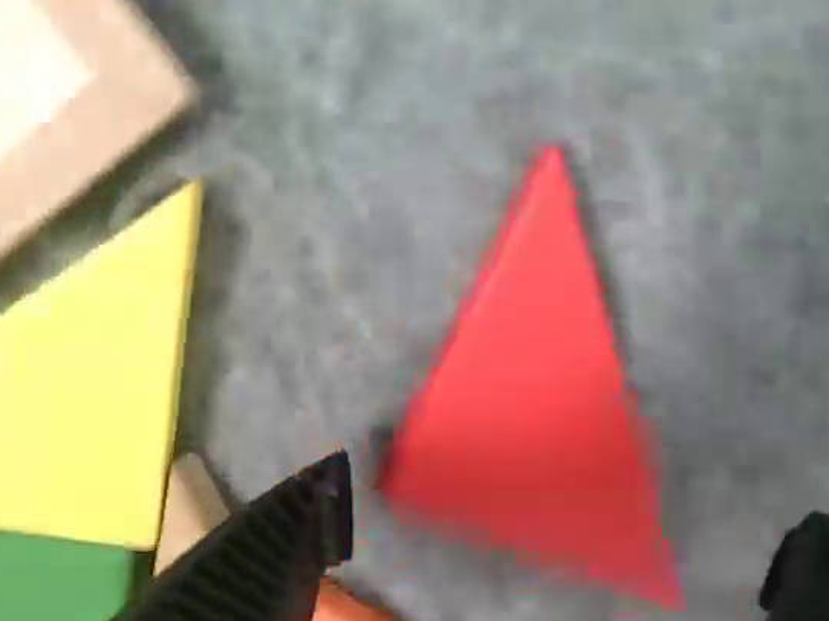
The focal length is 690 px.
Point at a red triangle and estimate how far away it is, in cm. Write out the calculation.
Location: (531, 396)
Endpoints: (386, 441), (624, 373)
Apparent span = sqrt((624 - 386)**2 + (441 - 373)**2) = 248 px
Physical span ~ 4.6 cm
Depth = focal length * physical span / apparent span = 690 * 4.6 / 248 = 12.8 cm
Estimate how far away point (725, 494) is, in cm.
14.5
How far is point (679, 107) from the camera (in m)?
0.115
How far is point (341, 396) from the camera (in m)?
0.131
